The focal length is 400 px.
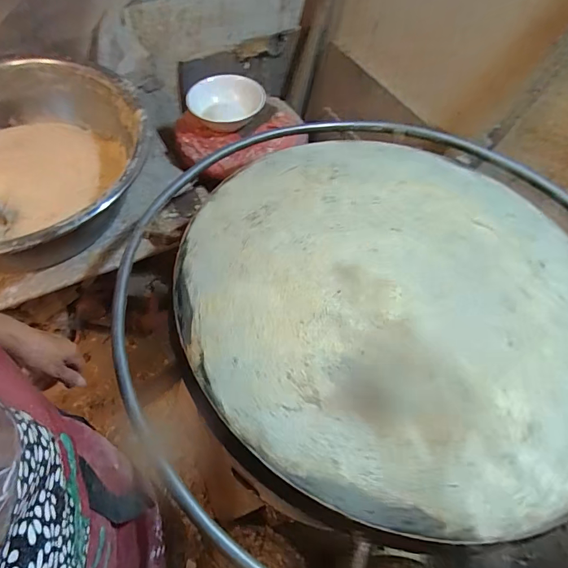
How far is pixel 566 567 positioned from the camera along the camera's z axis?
0.94 meters

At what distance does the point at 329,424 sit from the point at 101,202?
53.2 cm

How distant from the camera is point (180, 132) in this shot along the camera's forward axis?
0.96 metres

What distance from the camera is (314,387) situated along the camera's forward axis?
526mm

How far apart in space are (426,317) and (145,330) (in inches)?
40.98

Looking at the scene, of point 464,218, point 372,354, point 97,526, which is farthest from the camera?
point 464,218

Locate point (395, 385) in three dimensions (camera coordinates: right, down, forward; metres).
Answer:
(0.132, 0.128, 0.543)

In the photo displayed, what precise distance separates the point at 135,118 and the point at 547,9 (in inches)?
32.38

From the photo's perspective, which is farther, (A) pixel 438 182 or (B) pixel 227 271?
(A) pixel 438 182

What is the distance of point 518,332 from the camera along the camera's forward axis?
0.63 m

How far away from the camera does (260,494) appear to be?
2.345 feet

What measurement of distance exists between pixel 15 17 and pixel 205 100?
0.49 m

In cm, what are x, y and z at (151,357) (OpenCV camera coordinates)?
(-44.1, 23.8, 125.1)

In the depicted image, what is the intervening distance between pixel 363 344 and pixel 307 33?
1.17m

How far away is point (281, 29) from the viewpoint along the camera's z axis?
1204 millimetres

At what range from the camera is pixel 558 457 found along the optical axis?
538 millimetres

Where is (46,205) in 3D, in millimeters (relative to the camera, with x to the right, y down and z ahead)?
(-571, -188, 870)

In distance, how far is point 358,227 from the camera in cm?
68.4

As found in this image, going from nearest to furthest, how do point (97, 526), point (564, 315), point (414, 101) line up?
point (97, 526), point (564, 315), point (414, 101)

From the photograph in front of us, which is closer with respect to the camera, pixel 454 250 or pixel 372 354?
pixel 372 354

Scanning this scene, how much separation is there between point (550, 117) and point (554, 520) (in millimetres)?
744

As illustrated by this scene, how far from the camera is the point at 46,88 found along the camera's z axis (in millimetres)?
925
